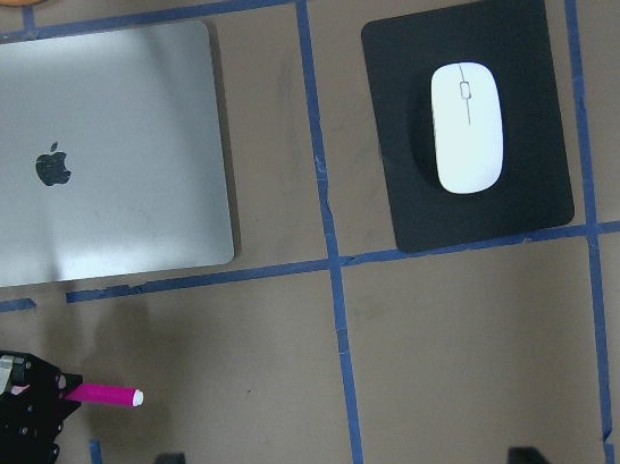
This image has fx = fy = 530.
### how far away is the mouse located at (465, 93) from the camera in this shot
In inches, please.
Somewhere near 17.8 in.

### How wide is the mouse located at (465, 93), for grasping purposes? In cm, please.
Roughly 5.8 cm.

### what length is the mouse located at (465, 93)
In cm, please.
Around 11.2 cm, longest side.

